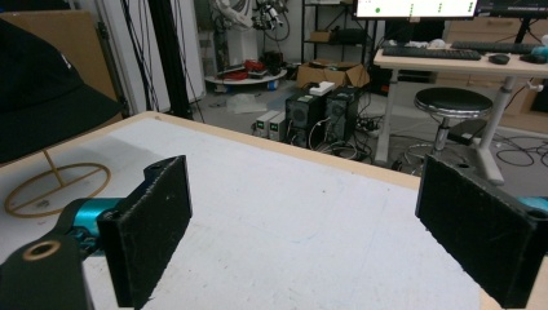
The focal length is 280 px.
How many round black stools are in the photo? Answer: There is one round black stool.
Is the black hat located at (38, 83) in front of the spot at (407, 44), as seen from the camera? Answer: yes
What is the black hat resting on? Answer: a gold wire stand
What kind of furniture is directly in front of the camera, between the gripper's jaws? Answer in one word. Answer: table
